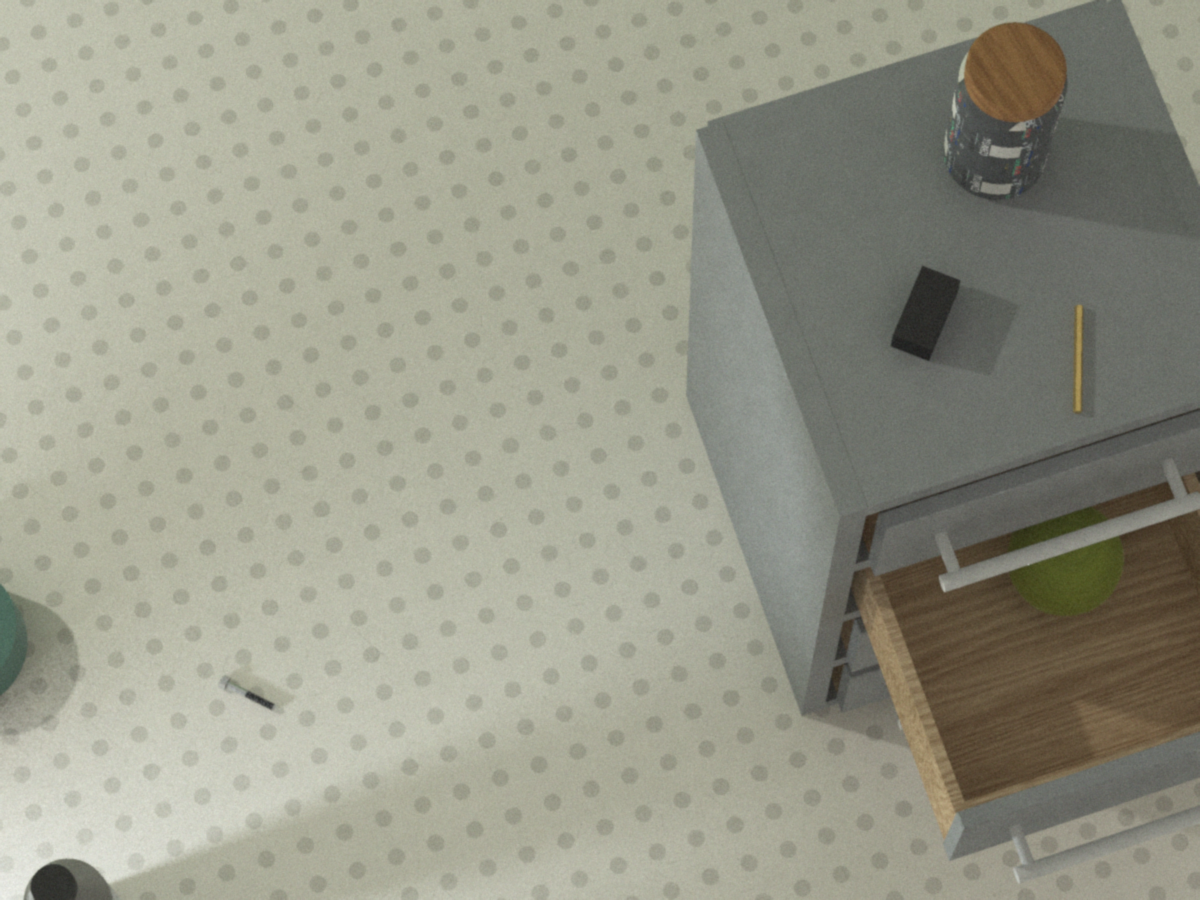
depth of the block at x=925, y=313
~6.6 ft
Is it the case that the bolt at x=244, y=692 is closer to the camera than the jar at x=1005, y=111? (Y/N)
N
Is the spot at x=1098, y=216 less than 10 ft away from where the picture was taken? (Y/N)
Y
